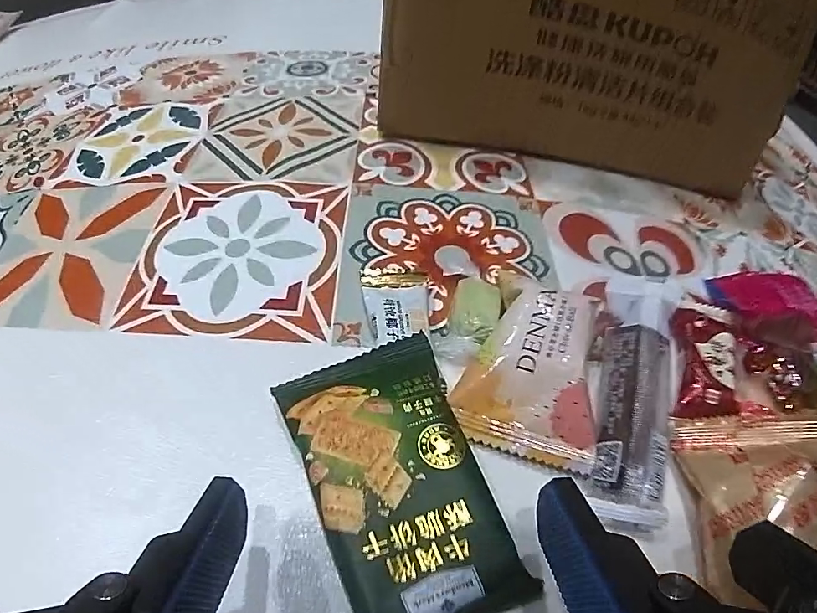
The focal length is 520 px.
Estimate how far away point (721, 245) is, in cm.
24.1
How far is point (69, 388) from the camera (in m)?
0.164
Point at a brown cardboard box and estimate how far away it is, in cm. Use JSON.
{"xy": [591, 52], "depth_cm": 20.9}
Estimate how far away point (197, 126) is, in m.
0.274
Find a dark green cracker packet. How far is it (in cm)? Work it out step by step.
Position in the image: (398, 496)
Edge pixels: (321, 525), (479, 465)
Size in the image = √((479 − 321)² + (525 − 465)²) = 169 px
Physical size ≈ 4.7 cm
Depth = focal length × physical size / size in the image = 520 × 4.7 / 169 = 14.5 cm
